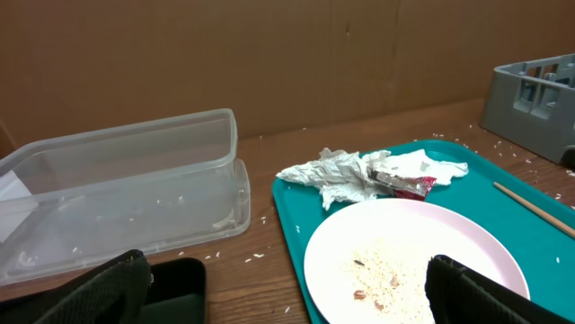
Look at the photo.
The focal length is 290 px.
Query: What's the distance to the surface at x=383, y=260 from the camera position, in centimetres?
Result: 28.7 cm.
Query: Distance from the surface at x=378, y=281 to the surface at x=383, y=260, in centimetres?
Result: 2.5 cm.
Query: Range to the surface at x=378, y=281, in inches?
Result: 10.6 in.
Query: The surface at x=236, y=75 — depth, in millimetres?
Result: 552 mm.
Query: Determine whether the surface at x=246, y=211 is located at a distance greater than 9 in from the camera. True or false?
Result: True.
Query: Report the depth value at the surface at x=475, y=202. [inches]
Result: 14.0 in.
